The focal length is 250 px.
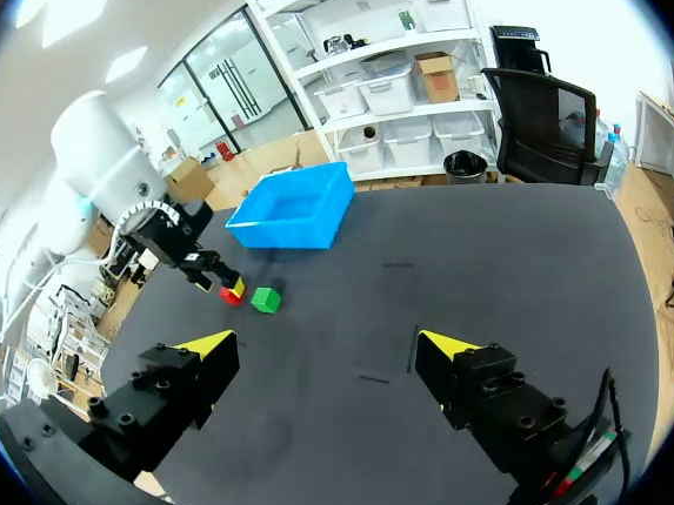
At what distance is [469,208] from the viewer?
35.5 centimetres

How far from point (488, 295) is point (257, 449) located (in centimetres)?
34.5

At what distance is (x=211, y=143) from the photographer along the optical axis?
3.929 m

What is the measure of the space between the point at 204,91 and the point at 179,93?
66.6 cm

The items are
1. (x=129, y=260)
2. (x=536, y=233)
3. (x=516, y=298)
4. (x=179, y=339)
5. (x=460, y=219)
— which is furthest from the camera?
(x=129, y=260)

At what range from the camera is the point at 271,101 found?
3.137m

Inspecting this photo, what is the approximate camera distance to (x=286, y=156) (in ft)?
8.737

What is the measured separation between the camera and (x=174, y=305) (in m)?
0.487

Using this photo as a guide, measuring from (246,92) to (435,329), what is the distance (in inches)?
160.27

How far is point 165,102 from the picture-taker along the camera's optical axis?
3.286m

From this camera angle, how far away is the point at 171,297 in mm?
515

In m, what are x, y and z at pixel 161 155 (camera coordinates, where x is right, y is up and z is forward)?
(-3.480, 1.910, 3.762)

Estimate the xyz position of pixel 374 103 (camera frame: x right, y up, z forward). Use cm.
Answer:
(20.4, 80.7, 116.8)

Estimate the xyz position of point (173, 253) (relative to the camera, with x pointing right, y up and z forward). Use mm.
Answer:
(-219, -2, 282)

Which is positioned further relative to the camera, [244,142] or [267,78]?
[244,142]

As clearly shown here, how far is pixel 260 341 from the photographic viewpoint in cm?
34.3

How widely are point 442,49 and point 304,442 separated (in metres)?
1.848

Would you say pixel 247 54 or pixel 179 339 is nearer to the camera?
pixel 179 339

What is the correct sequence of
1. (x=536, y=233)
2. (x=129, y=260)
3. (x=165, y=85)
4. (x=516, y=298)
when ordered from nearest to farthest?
(x=516, y=298) → (x=536, y=233) → (x=129, y=260) → (x=165, y=85)

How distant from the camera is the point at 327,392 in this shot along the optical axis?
25.7 centimetres

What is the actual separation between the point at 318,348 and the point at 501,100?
1056mm

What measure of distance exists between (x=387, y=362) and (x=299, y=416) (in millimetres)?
124

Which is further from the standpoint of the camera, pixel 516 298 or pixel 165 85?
pixel 165 85
